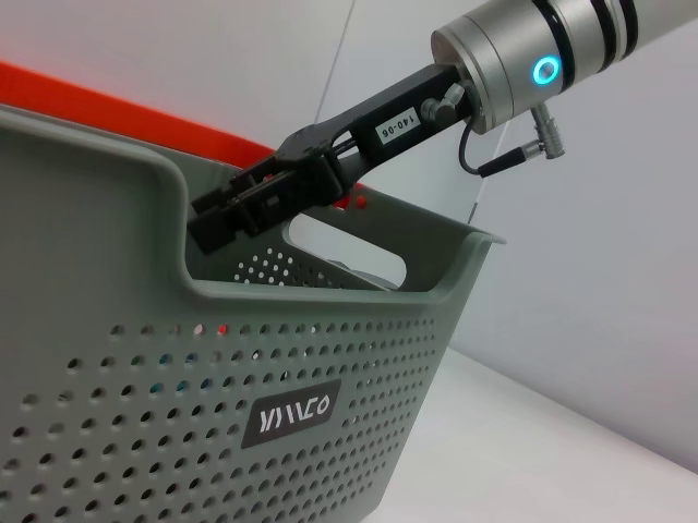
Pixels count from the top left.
The vector from the spot at pixel 380,301 to the bin at 165,361 has a length of 10.5 cm.
The estimated depth of the bin at 165,361 from the camera is 21.3 cm.
From the lens, the spot at pixel 314,500 is about 32.5 cm away.
For the spot at pixel 380,301 versus the spot at pixel 660,53, the deeper object is the spot at pixel 660,53.
Of the spot at pixel 65,348 and the spot at pixel 252,421, the one nearer the lens is the spot at pixel 65,348.
The picture puts the spot at pixel 458,175 at a depth of 86.1 cm.
